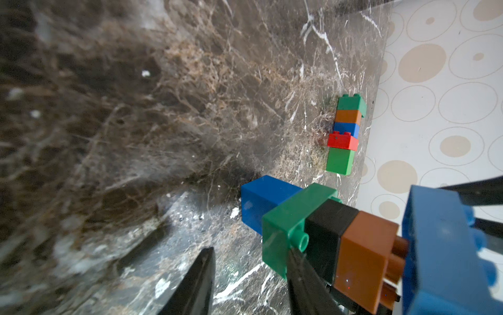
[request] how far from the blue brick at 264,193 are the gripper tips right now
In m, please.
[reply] 0.045m.
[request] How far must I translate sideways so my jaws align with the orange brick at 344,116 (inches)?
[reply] 6.1in right.
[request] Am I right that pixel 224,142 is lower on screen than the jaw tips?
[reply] No.
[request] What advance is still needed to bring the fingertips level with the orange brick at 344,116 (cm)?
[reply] 21.9cm.
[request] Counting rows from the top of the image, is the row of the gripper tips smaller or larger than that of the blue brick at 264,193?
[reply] Larger.
